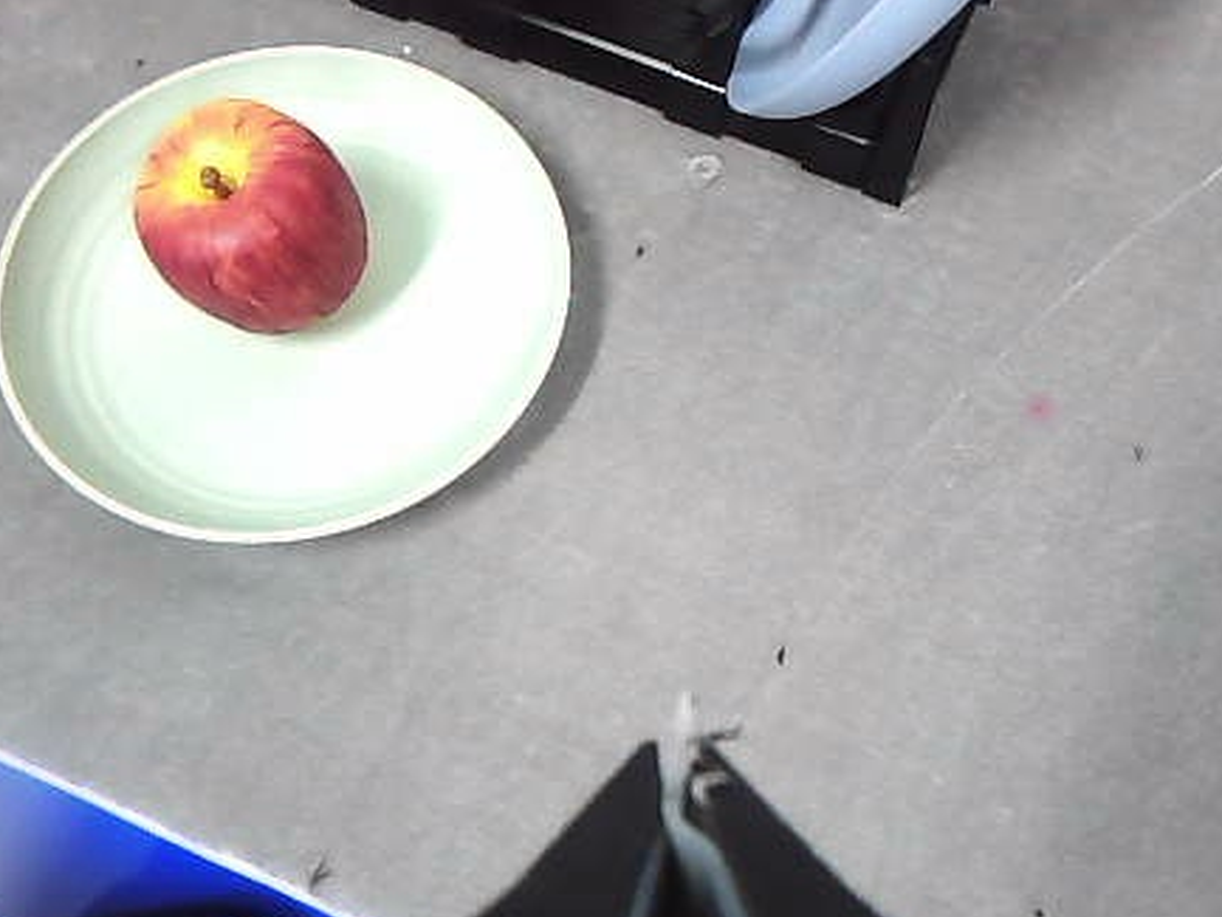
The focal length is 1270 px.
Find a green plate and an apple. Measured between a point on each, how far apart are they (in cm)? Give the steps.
Green plate: at (201, 427), depth ~ 44.5 cm
Apple: at (252, 224), depth ~ 40.3 cm
Gap in the image plane ~ 6.9 cm
Depth gap = 44.5 - 40.3 = 4.2 cm
Straight-line distance = sqrt(gap in the image plane**2 + depth gap**2) = sqrt(6.9**2 + 4.2**2) = 8.1 cm
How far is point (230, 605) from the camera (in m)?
0.43
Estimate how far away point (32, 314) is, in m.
0.45
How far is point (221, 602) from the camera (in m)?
0.43
